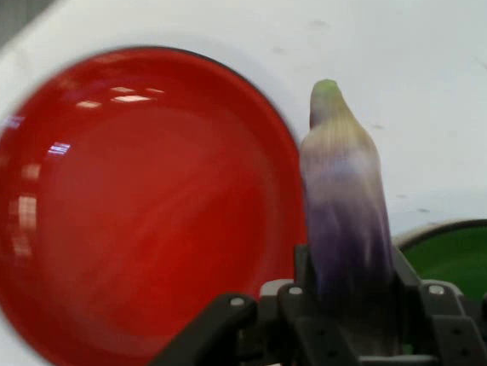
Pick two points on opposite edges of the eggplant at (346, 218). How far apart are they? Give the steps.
Real size ≈ 2.4 cm
Opposite edges: (306, 224), (386, 213)
Apparent size = √((386 − 306)² + (224 − 213)²) = 81 px
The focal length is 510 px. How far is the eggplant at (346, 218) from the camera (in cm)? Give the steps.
Distance = focal length × real size ÷ apparent size = 510 × 2.4 ÷ 81 = 15.1 cm
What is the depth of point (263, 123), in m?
0.378
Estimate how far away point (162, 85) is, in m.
0.401
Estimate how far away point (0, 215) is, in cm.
38.4
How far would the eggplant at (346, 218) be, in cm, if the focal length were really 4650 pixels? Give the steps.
Distance = focal length × real size ÷ apparent size = 4650 × 2.4 ÷ 81 = 137.8 cm
